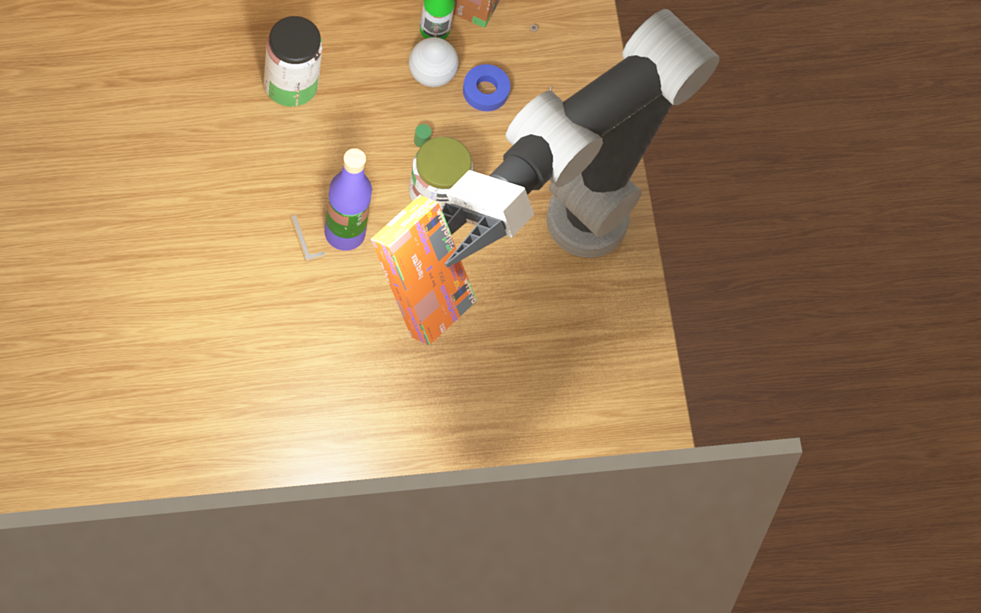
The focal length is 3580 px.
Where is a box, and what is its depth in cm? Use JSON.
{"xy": [424, 270], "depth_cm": 474.9}
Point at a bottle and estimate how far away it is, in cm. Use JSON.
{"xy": [349, 204], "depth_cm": 503.8}
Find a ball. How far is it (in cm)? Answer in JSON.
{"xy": [433, 62], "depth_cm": 523.5}
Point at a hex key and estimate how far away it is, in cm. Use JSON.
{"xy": [303, 241], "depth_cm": 515.8}
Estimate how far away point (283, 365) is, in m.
5.081
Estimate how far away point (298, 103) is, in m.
5.247
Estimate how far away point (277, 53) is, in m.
5.135
